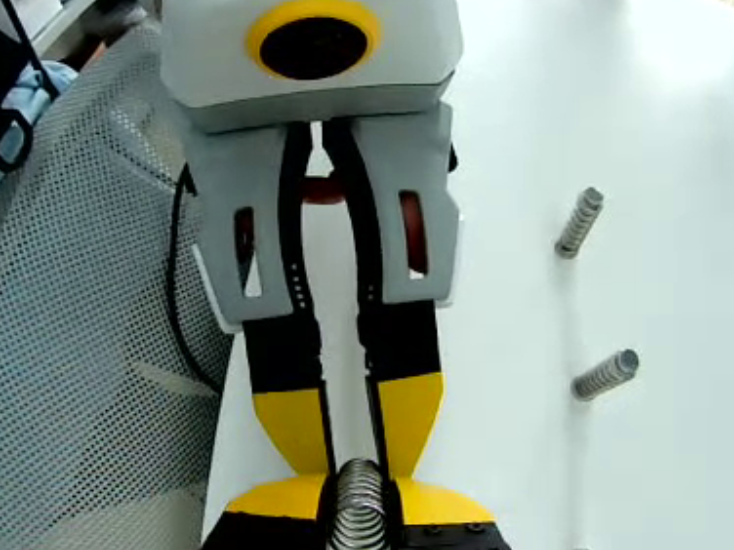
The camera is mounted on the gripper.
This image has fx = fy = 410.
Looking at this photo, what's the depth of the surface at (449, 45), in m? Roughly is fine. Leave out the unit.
0.08

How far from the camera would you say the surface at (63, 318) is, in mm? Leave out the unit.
193

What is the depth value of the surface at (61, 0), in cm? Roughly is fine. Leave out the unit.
92

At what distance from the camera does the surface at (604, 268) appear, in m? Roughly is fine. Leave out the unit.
0.24

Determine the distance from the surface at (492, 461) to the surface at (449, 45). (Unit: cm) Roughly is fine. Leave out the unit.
20

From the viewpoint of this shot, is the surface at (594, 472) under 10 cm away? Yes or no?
No

